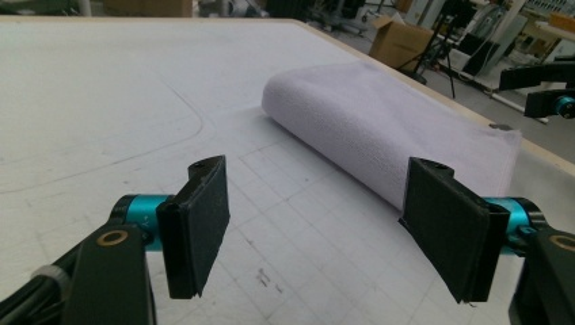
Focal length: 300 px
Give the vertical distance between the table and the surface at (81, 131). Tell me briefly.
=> Its height is 0.0 cm.
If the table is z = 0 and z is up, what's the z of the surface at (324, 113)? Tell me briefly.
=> It's 3.6 cm up.
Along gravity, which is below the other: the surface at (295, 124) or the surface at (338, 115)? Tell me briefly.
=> The surface at (295, 124) is lower.
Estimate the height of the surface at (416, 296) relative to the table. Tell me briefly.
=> It's 0.0 cm up.
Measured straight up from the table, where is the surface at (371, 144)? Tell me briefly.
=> It's 3.5 cm up.
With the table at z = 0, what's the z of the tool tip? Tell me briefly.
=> I'd estimate 6.3 cm.
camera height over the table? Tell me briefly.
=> It's 13.6 cm up.
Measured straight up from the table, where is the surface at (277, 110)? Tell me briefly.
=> Its height is 1.8 cm.
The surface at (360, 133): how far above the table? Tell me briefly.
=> Its height is 3.7 cm.
